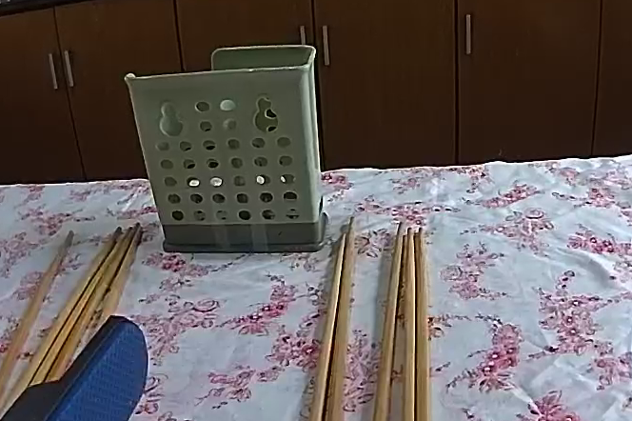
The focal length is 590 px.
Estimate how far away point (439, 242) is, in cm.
44.3
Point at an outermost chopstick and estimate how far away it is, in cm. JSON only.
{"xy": [390, 302], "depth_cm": 36.2}
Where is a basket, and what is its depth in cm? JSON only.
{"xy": [227, 138], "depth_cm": 39.7}
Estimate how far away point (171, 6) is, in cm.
147.3
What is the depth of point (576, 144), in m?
1.689
